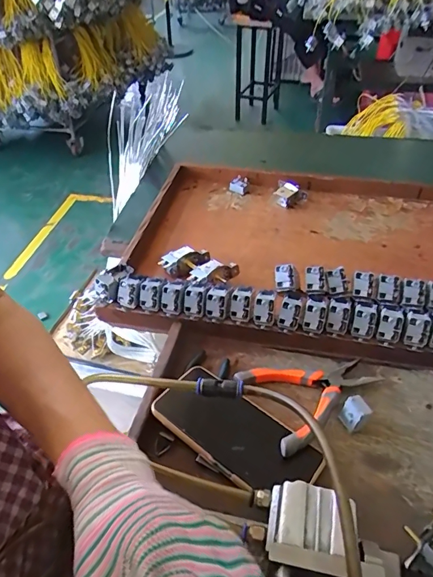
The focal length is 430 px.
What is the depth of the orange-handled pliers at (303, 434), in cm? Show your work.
Opposite edges: (233, 378), (374, 378)
Real span across the line of sight ~ 14.7 cm
Span in pixels = 374 - 233 = 141 px
Distance from the camera = focal length * real span / span in pixels = 430 * 14.7 / 141 = 44.8 cm
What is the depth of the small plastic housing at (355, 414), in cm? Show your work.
Opposite edges: (344, 401), (364, 425)
Real span across the line of sight ~ 3.1 cm
Span in pixels = sqrt((364 - 344)**2 + (425 - 401)**2) = 31 px
Distance from the camera = focal length * real span / span in pixels = 430 * 3.1 / 31 = 43.0 cm
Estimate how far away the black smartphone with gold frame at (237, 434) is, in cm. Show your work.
Opposite edges: (152, 403), (323, 467)
Real span across the line of sight ~ 17.7 cm
Span in pixels = sqrt((323 - 152)**2 + (467 - 403)**2) = 183 px
Distance from the camera = focal length * real span / span in pixels = 430 * 17.7 / 183 = 41.6 cm
